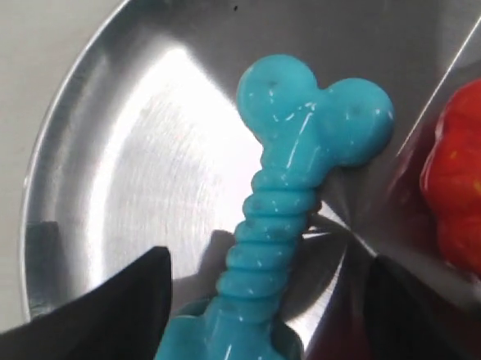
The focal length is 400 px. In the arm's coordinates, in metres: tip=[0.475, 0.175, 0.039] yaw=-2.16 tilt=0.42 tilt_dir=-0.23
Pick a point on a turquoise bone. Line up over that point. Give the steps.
Turquoise bone: pixel (283, 205)
Spot straight below the gripper: (273, 279)
Offset right in the image ≈ 0.002 m
Offset up in the image ≈ 0.026 m
Image right, in the arm's axes = (cos(yaw), sin(yaw)) = (cos(-2.16), sin(-2.16)) = (-0.556, -0.831)
Image up, in the arm's axes = (-sin(yaw), cos(yaw)) = (0.831, -0.556)
Move = offset right * image right + offset up * image up = 0.002 * (-0.556, -0.831) + 0.026 * (0.831, -0.556) = (0.020, -0.016) m
Target = tip + move = (0.475, 0.175) + (0.020, -0.016) = (0.495, 0.159) m
Length of the move = sqrt(0.020^2 + (-0.016)^2) = 0.026 m
Lined up before the move (within 0.02 m)? 0.026 >= 0.02, so no
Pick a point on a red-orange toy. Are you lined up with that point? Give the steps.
Red-orange toy: pixel (479, 188)
Spot straight below the gripper: (273, 279)
Offset right in the image ≈ 0.062 m
Offset up in the image ≈ 0.032 m
Image right, in the arm's axes = (cos(yaw), sin(yaw)) = (cos(-2.16), sin(-2.16)) = (-0.556, -0.831)
Image up, in the arm's axes = (-sin(yaw), cos(yaw)) = (0.831, -0.556)
Move = offset right * image right + offset up * image up = 0.062 * (-0.556, -0.831) + 0.032 * (0.831, -0.556) = (-0.008, -0.069) m
Target = tip + move = (0.475, 0.175) + (-0.008, -0.069) = (0.467, 0.106) m
Length of the move = sqrt((-0.008)^2 + (-0.069)^2) = 0.069 m
Lined up (within 0.02 m)? 0.069 >= 0.02, so no
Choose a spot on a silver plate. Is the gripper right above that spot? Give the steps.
Silver plate: pixel (140, 156)
Spot straight below the gripper: (273, 279)
Offset right in the image ≈ -0.059 m
Offset up in the image ≈ 0.043 m
Image right, in the arm's axes = (cos(yaw), sin(yaw)) = (cos(-2.16), sin(-2.16)) = (-0.556, -0.831)
Image up, in the arm's axes = (-sin(yaw), cos(yaw)) = (0.831, -0.556)
Move = offset right * image right + offset up * image up = -0.059 * (-0.556, -0.831) + 0.043 * (0.831, -0.556) = (0.069, 0.025) m
Target = tip + move = (0.475, 0.175) + (0.069, 0.025) = (0.544, 0.200) m
Length of the move = sqrt(0.069^2 + 0.025^2) = 0.073 m
Lined up (within 0.02 m)? 0.073 >= 0.02, so no
